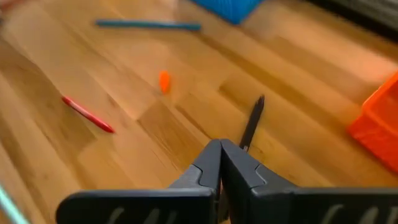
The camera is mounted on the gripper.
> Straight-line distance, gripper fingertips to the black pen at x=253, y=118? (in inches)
Distance is 4.6 in.
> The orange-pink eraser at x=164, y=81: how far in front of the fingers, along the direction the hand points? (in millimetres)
About 149 mm, forward only.
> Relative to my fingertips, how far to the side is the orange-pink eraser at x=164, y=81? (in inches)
Close to 2.3 in to the left.
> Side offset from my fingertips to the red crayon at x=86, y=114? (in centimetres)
About 14.8 cm to the left.
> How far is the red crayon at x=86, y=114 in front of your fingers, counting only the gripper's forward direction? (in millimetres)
Roughly 125 mm.
